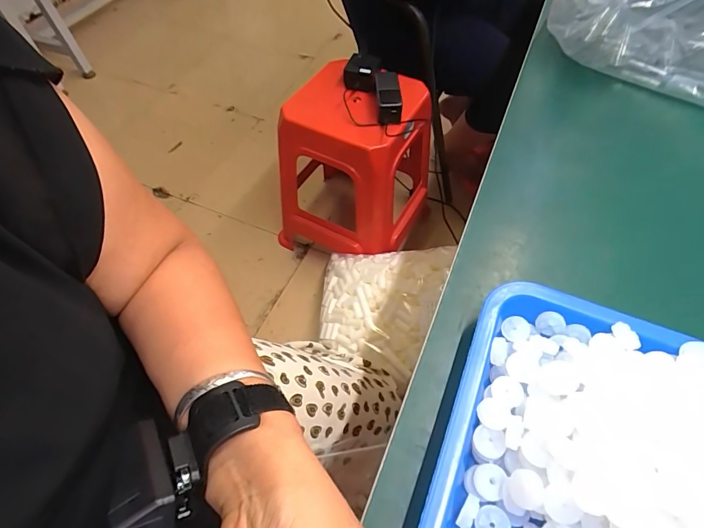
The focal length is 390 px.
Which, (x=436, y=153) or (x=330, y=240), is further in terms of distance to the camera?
(x=436, y=153)

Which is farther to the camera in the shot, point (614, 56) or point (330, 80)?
point (330, 80)

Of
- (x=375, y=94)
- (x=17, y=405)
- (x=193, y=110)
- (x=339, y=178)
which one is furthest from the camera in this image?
(x=193, y=110)

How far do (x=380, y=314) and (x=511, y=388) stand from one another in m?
0.669

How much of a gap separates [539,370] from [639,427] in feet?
0.206

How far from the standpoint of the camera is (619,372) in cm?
26.7

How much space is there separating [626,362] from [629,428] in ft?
0.163

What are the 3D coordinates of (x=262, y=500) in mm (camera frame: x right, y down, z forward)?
(-44, 115, 189)

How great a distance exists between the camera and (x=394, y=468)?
0.270 m

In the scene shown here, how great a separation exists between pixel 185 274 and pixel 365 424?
1.297ft

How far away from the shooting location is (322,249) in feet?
4.335

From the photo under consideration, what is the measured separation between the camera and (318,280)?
4.086 feet

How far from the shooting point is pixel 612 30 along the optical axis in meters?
0.532

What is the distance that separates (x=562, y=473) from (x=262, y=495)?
173mm

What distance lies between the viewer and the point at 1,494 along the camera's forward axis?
0.600ft

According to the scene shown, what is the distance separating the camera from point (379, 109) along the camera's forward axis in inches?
36.11

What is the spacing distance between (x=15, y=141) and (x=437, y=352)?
30.0 centimetres

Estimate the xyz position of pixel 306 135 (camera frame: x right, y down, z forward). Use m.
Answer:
(-0.110, -0.310, 0.944)

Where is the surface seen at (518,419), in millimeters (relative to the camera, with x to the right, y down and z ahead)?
(110, 103, 257)

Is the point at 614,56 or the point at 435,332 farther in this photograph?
the point at 614,56

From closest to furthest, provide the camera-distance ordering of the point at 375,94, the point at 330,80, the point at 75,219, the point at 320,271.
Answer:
1. the point at 75,219
2. the point at 375,94
3. the point at 330,80
4. the point at 320,271

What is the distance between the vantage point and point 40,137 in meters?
0.202

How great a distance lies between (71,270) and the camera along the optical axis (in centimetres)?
23.9
